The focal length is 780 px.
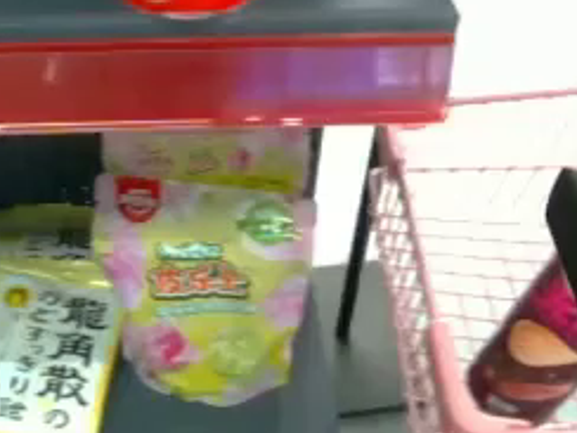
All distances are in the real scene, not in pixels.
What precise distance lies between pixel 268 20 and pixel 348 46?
0.04 meters

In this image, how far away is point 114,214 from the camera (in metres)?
0.59

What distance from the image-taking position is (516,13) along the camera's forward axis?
221.1cm

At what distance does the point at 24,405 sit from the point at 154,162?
0.23 metres

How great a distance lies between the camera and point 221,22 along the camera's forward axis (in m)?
0.34

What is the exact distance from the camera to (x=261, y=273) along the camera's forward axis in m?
0.59

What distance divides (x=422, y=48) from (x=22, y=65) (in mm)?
178

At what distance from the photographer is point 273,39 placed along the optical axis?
346 millimetres

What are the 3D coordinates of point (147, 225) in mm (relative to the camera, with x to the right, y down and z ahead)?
(-110, 8, 591)

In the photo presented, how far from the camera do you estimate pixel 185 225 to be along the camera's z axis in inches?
23.21

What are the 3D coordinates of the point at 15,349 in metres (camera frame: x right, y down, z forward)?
(-0.242, 0.118, 0.658)

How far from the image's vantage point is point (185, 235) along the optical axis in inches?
23.23

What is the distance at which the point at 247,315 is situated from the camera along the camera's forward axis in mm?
618

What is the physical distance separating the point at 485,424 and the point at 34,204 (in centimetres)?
53.1

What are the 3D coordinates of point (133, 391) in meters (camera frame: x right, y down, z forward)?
(-0.138, 0.156, 0.672)

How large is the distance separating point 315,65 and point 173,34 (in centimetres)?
6.5

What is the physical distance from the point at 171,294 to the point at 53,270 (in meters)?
0.17

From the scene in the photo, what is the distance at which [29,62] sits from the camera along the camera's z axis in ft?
1.09
